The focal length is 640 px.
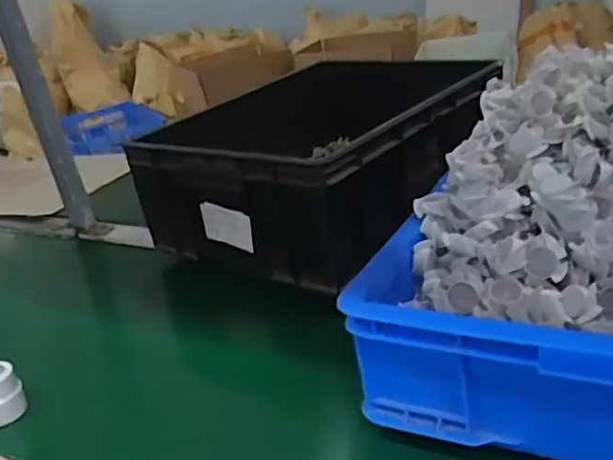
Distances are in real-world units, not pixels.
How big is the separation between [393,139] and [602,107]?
0.230 metres

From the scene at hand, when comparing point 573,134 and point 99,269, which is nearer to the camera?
point 573,134

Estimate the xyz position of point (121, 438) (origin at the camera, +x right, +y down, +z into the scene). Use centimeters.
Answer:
(-32.8, 37.0, 112.7)

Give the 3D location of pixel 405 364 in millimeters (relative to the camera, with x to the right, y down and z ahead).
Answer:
(78, 107, 511)

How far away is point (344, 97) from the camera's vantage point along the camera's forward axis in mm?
1152

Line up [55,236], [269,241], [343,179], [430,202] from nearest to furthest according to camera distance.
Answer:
1. [430,202]
2. [343,179]
3. [269,241]
4. [55,236]

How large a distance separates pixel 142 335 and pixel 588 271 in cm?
77.0

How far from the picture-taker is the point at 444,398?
1.657 ft

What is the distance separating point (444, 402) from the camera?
507 mm

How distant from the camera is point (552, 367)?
1.398ft

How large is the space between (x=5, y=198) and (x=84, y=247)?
328 millimetres

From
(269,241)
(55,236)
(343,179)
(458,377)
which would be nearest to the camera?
(458,377)

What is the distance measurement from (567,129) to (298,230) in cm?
29.1

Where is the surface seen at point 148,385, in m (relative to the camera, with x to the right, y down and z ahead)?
(-0.275, 0.271, 1.107)

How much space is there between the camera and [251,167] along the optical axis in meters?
0.732

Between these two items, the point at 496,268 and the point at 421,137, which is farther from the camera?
the point at 421,137

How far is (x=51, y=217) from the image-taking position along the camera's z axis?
111.5 cm

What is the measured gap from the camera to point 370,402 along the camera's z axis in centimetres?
54.3

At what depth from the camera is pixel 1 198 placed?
128.5cm

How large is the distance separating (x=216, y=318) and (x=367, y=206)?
0.980 ft

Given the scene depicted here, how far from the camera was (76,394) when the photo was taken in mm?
1130

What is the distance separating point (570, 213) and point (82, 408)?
2.984 ft
